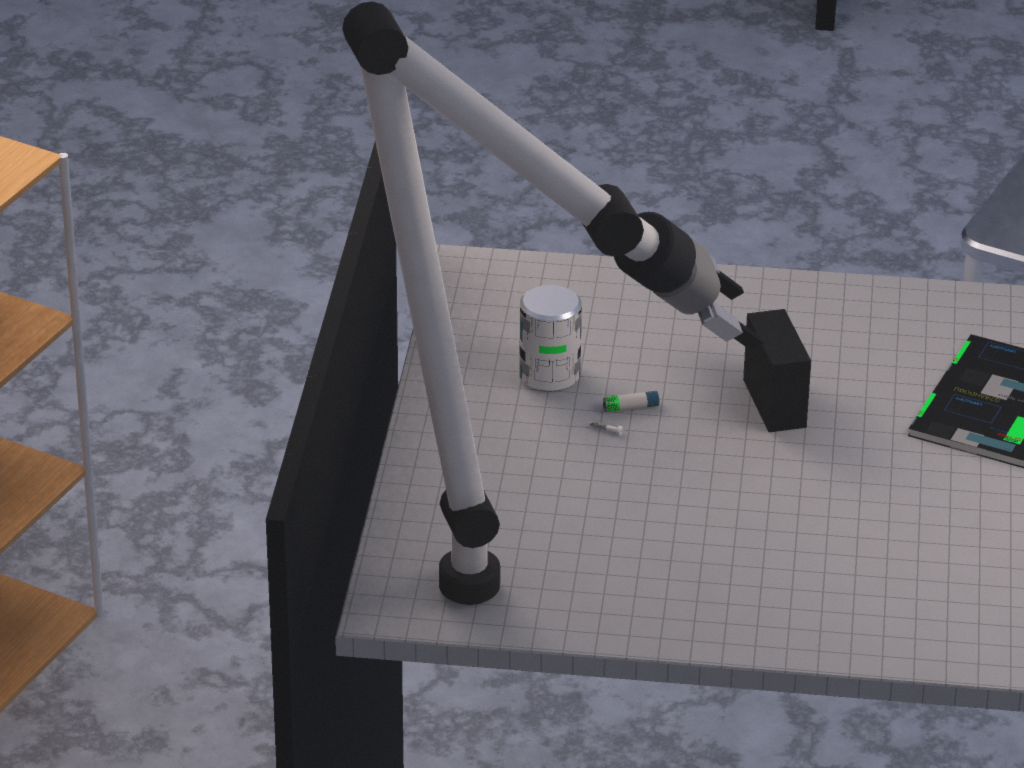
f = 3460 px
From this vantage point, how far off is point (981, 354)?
Roughly 4.20 metres

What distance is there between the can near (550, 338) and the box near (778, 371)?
Roughly 0.28 metres

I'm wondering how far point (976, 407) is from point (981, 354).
Roughly 0.11 metres

